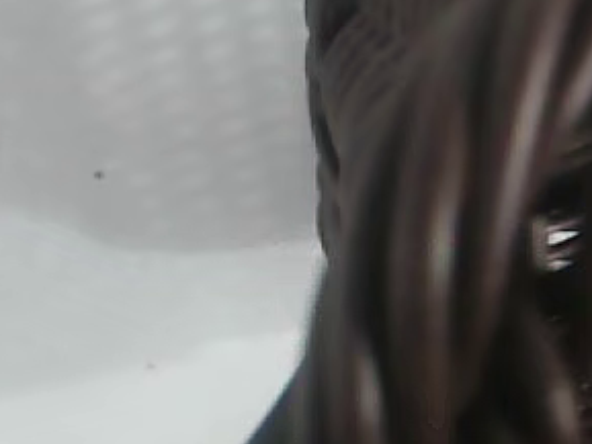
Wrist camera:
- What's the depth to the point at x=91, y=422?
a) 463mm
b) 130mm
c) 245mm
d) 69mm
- c
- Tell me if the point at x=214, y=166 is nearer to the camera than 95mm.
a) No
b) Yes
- a
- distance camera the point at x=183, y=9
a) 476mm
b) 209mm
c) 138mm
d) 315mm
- b
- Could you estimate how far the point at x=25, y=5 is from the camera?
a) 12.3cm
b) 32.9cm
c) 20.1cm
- c
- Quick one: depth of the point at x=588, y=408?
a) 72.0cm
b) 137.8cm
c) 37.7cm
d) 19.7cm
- d
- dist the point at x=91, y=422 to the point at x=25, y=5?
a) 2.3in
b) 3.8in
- b
